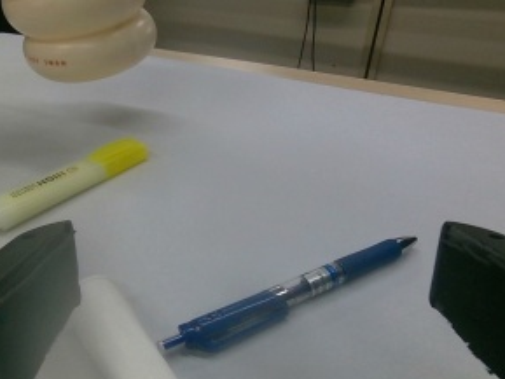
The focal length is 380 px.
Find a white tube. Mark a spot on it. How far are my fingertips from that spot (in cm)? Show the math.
Where the fingertips would meet: pixel (249, 231), depth ≈ 11.2 cm
White tube: pixel (117, 344), depth ≈ 15.2 cm
Ahead = object depth - fingertip depth = 15.2 - 11.2 = 4.0 cm
Right of the fingertips ≈ -4.9 cm
Down from the fingertips ≈ 4.8 cm
Total distance = √(ahead² + right² + down²) = √(4.0² + (-4.9)² + 4.8²) = 7.9 cm
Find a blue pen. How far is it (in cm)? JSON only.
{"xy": [210, 332], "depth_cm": 16.2}
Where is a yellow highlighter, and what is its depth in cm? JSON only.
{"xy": [11, 208], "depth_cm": 22.6}
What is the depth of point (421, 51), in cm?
131.2
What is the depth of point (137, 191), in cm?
25.9
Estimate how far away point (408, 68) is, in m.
1.36
